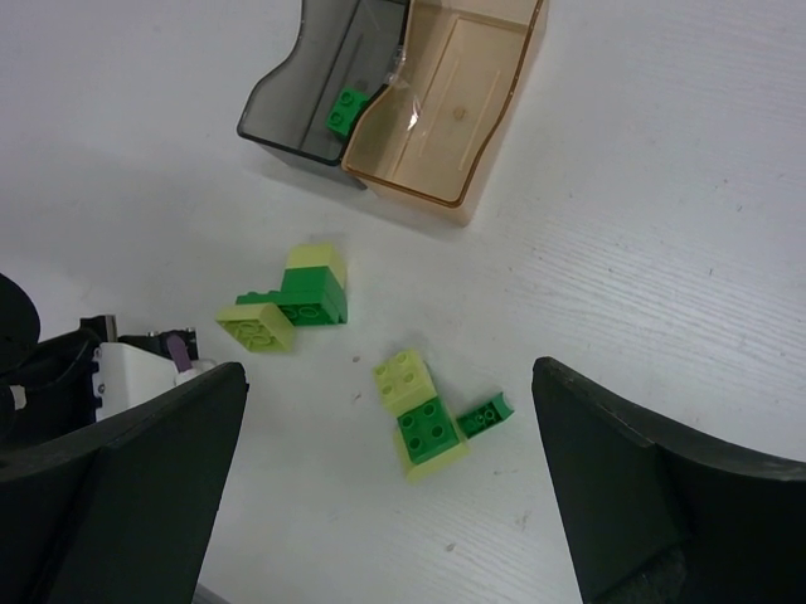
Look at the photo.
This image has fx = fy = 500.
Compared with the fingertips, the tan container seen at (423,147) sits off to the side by twenty millimetres right.
